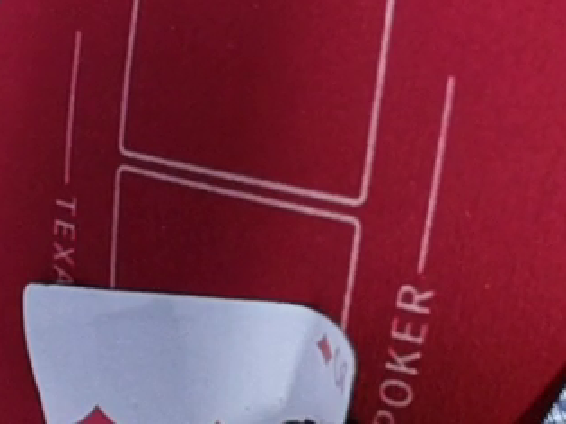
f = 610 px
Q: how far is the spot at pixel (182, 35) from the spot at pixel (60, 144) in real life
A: Roughly 0.034m in a straight line.
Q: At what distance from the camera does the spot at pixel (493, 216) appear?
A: It's about 0.083m away.
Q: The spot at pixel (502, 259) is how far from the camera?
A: Somewhere near 0.084m.
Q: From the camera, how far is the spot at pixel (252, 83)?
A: 0.094m.
